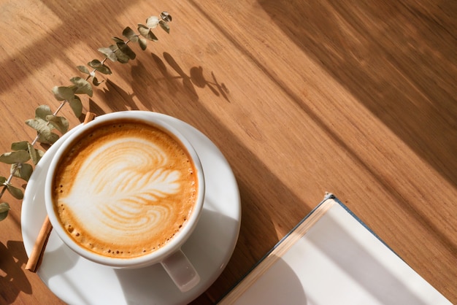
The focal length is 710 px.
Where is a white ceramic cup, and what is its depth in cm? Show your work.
Location: (166, 251)
Endpoints: (81, 125), (189, 289)
Size in pixels = sqrt((189 - 81)**2 + (289 - 125)**2) = 196 px
Physical size ~ 13.4 cm
Depth = focal length * physical size / size in pixels = 710 * 13.4 / 196 = 48.5 cm
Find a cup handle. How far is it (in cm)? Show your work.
Location: (181, 271)
Endpoints: (170, 255), (193, 287)
Size in pixels = sqrt((193 - 170)**2 + (287 - 255)**2) = 39 px
Physical size ~ 2.7 cm
Depth = focal length * physical size / size in pixels = 710 * 2.7 / 39 = 49.2 cm
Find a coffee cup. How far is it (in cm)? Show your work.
Location: (128, 194)
Endpoints: (78, 128), (195, 284)
Size in pixels = sqrt((195 - 78)**2 + (284 - 128)**2) = 195 px
Physical size ~ 13.8 cm
Depth = focal length * physical size / size in pixels = 710 * 13.8 / 195 = 50.2 cm
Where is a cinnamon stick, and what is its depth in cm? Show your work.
Location: (46, 230)
Endpoints: (30, 271), (90, 113)
Size in pixels = sqrt((90 - 30)**2 + (271 - 113)**2) = 169 px
Physical size ~ 12.3 cm
Depth = focal length * physical size / size in pixels = 710 * 12.3 / 169 = 51.7 cm
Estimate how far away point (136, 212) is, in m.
0.50
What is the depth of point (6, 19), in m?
0.59
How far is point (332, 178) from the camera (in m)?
0.57
